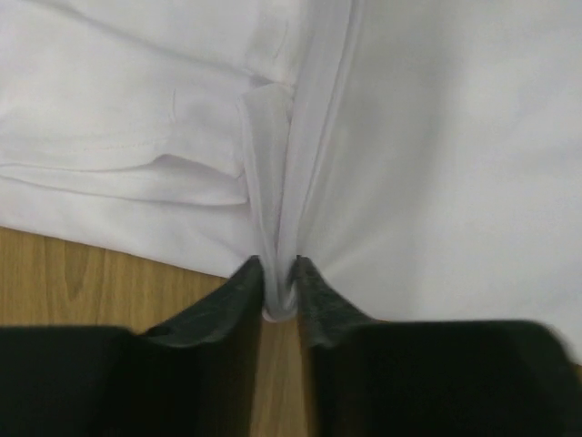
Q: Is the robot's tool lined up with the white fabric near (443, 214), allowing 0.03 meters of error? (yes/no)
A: no
